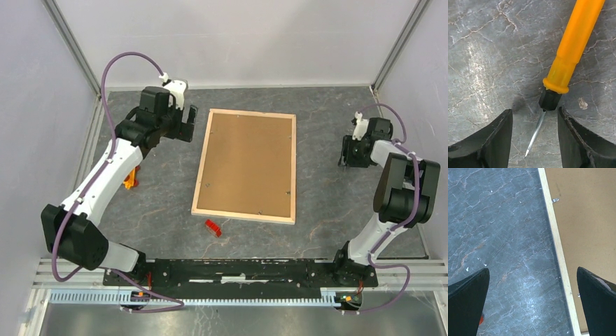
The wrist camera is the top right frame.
camera-to-pixel [550, 135] distance (metres):
0.16
pixel [570, 75] compared to pixel [473, 115], nearer:
pixel [570, 75]
pixel [524, 11] camera distance (metres):
0.13
sensor-to-pixel [584, 80] distance (metres):
0.14
the screwdriver seen at [575, 38] depth value (metres):
0.12
pixel [539, 31] distance to camera (metres):
0.14
real distance the screwdriver seen at [575, 38] to pixel [550, 135] (metres):
0.08
distance pixel [539, 31] to pixel [570, 75] (metres):
0.04
